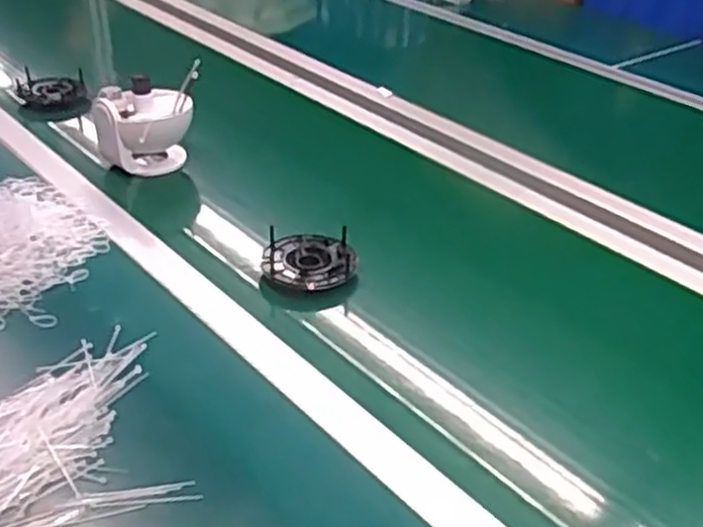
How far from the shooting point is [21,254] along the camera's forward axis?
0.80 meters

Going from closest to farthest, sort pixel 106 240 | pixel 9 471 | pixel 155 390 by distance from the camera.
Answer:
1. pixel 9 471
2. pixel 155 390
3. pixel 106 240

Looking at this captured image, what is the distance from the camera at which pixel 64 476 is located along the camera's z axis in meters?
0.57

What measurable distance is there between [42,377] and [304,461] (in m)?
0.24

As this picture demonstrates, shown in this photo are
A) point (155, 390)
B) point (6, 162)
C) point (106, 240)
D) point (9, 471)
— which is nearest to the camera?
point (9, 471)

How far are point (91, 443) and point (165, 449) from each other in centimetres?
5.7

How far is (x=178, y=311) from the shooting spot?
0.74 metres

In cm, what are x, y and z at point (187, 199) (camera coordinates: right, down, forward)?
(-20.3, -7.8, 96.1)

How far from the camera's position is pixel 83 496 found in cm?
55.7

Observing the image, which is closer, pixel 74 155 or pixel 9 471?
pixel 9 471

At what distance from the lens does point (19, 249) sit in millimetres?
799

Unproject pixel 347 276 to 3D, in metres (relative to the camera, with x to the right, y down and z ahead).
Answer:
(-0.003, 0.014, 0.787)

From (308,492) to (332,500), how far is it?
0.067ft

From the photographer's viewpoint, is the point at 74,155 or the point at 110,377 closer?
the point at 110,377

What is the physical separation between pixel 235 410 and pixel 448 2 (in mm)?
1401

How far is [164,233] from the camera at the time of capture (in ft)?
3.09

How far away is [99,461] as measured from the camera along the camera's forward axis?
1.913ft

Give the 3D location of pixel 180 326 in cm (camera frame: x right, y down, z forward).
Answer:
(-15.9, 6.0, 71.8)

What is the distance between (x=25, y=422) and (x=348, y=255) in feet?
1.12

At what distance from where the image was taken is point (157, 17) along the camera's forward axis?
5.291ft

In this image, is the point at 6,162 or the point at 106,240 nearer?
the point at 106,240

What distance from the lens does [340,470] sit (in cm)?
56.8

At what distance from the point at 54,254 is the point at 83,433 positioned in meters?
0.26
